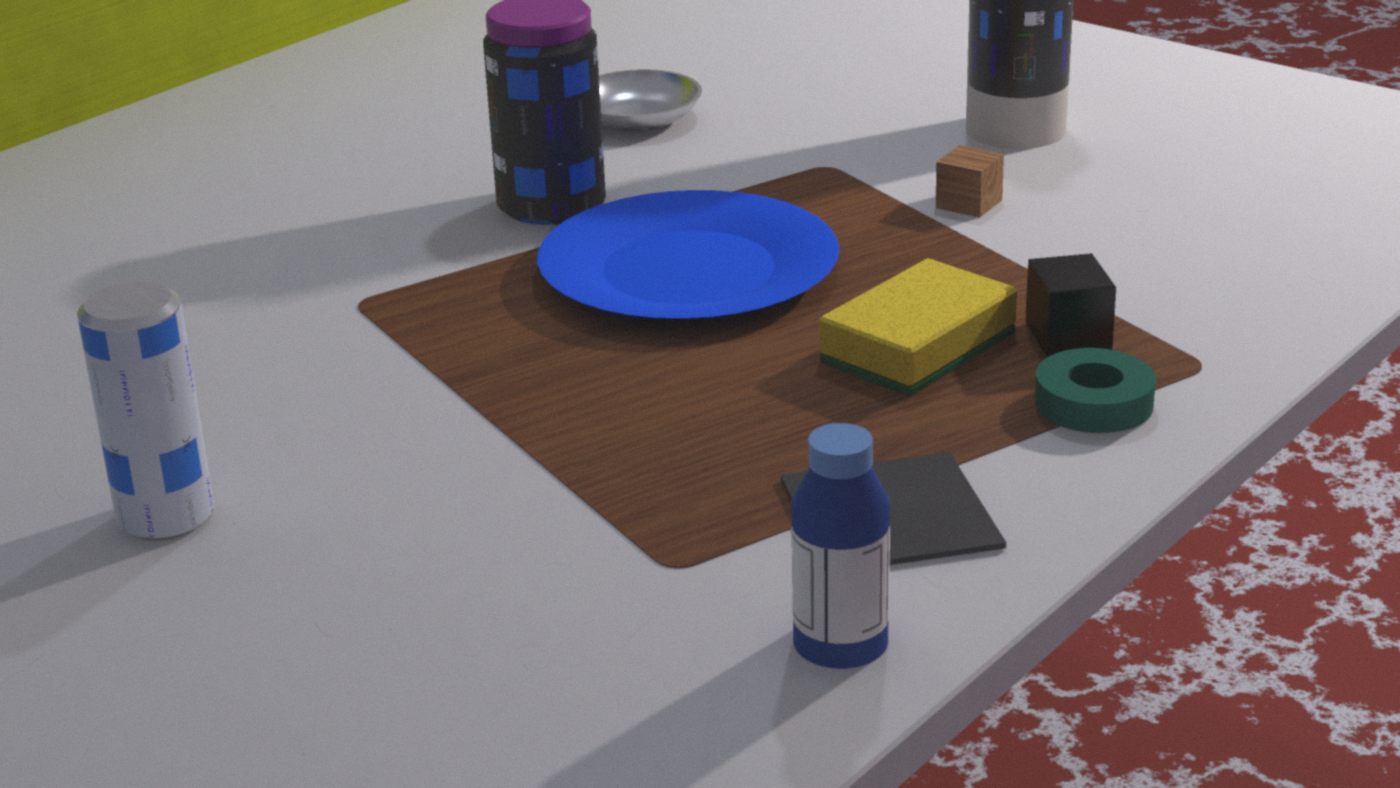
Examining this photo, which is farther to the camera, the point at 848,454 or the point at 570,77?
the point at 570,77

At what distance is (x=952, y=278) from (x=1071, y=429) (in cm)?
15.2

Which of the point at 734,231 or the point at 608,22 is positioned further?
the point at 608,22

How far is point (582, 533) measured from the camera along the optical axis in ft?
3.852

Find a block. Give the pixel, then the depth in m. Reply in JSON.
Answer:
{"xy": [969, 181], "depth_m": 1.510}

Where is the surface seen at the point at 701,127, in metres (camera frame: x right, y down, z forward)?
(0.001, -0.206, 1.682)

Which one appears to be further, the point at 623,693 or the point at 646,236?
the point at 646,236

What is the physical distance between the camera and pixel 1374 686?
6.901ft

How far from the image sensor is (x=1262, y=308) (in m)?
1.382

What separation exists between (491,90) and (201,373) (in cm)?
29.5

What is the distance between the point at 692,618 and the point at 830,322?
0.912 feet

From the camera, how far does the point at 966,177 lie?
1.510 m

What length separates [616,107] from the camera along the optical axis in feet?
5.622

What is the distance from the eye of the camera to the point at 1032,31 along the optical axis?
1.580 meters

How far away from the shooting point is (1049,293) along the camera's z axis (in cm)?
131.0

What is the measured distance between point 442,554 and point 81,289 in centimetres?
43.9

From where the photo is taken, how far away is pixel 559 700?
3.424 feet

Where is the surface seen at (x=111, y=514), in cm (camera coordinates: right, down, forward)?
(-32.6, 6.7, 120.7)
